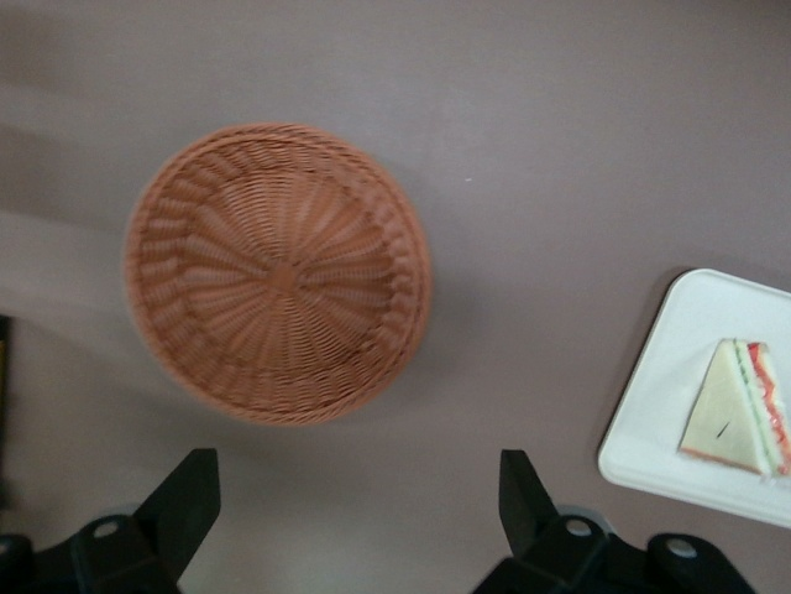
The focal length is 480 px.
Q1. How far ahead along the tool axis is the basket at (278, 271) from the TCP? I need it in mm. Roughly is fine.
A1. 341mm

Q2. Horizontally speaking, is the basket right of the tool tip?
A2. Nope

